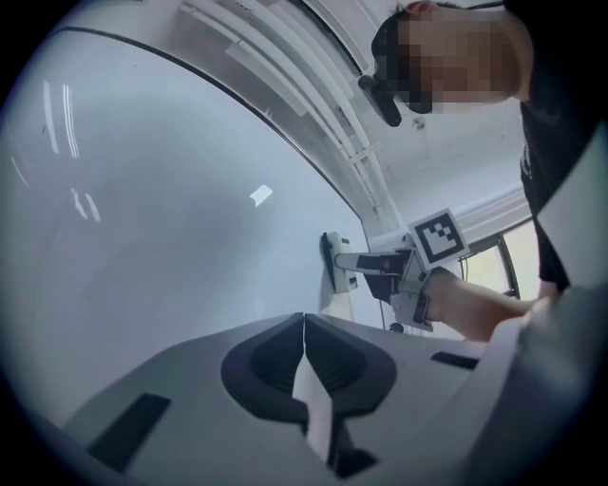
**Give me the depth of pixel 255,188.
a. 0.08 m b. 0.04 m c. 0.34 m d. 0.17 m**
d. 0.17 m

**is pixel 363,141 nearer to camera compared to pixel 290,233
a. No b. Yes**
a. No

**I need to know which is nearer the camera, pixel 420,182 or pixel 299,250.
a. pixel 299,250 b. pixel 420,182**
a. pixel 299,250

